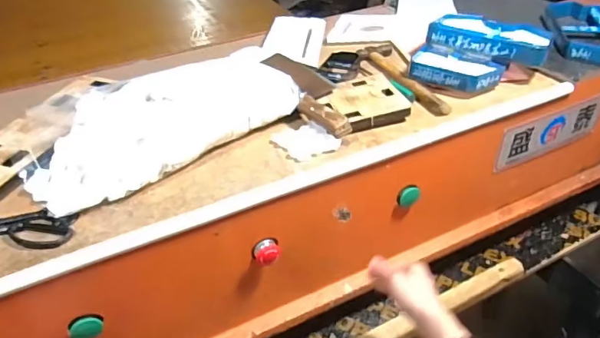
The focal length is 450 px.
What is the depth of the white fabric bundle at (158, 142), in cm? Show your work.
Edges: (24, 189), (269, 66)
Actual size parallel to the image plane ≈ 40.3 cm
Apparent size = √((269 − 24)² + (189 − 66)²) = 274 px
Depth = focal length × actual size / apparent size = 450 × 40.3 / 274 = 66.2 cm
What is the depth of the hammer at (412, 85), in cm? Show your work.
Edges: (368, 46), (450, 112)
Actual size parallel to the image plane ≈ 19.6 cm
Apparent size = √((450 − 368)² + (112 − 46)²) = 105 px
Depth = focal length × actual size / apparent size = 450 × 19.6 / 105 = 84.0 cm
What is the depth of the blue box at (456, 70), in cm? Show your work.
Edges: (410, 61), (500, 81)
Actual size parallel to the image plane ≈ 16.7 cm
Apparent size = √((500 − 410)² + (81 − 61)²) = 92 px
Depth = focal length × actual size / apparent size = 450 × 16.7 / 92 = 81.7 cm
